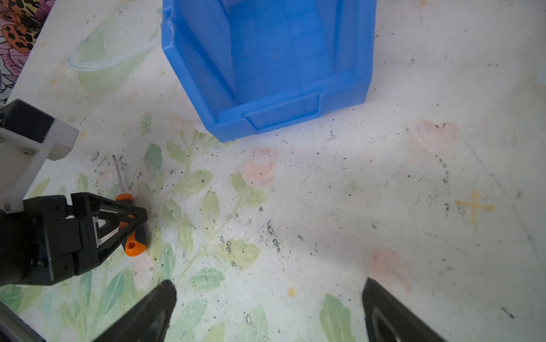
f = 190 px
<question>how far ahead of the gripper tips is the blue bin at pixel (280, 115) along its axis
Reply in plain English.</question>
<answer>Counting only the direction the gripper points, the blue bin is ahead of the jaw tips by 13.3 cm.</answer>
<question>What's the left-right separation from the fingertips to the blue bin? Reply in plain English.</question>
<answer>Lining my fingers up with the blue bin takes a sideways move of 1.5 cm right.</answer>
<question>How much should the hand move up or down, in its own frame, to line up with the blue bin? Reply in plain English.</question>
<answer>In the gripper frame, the blue bin's up/down displacement from the approach line is 5.6 cm up.</answer>
